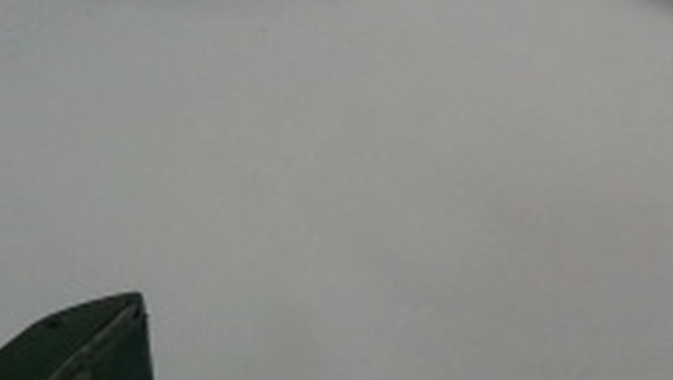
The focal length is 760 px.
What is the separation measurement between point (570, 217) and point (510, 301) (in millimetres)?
28

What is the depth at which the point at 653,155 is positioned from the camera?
0.184 metres

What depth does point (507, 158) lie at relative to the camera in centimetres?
19.0

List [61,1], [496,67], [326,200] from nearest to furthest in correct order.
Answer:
[326,200] < [496,67] < [61,1]

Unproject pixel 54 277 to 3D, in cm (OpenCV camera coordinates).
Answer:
(-6.5, 2.1, 18.5)

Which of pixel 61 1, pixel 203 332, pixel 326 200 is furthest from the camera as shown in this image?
pixel 61 1

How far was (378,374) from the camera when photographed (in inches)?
6.04

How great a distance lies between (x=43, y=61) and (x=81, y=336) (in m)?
0.182

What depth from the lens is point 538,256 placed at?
6.61 inches

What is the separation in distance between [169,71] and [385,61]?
0.206 ft

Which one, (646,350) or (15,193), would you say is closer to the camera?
(646,350)

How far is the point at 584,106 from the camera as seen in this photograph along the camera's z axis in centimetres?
19.9

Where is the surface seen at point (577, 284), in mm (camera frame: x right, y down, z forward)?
(53, 21, 161)

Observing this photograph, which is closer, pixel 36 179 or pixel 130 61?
pixel 36 179

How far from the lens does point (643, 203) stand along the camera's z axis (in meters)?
0.173

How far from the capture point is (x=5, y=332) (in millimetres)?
175

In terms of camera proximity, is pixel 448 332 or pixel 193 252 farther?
pixel 193 252

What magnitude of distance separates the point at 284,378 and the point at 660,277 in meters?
0.085

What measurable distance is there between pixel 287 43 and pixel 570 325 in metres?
0.124

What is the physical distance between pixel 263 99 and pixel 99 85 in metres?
0.049

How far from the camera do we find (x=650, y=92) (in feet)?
0.653

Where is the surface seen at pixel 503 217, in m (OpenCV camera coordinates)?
(0.040, 0.007, 0.177)

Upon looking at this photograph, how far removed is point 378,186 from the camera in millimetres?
190
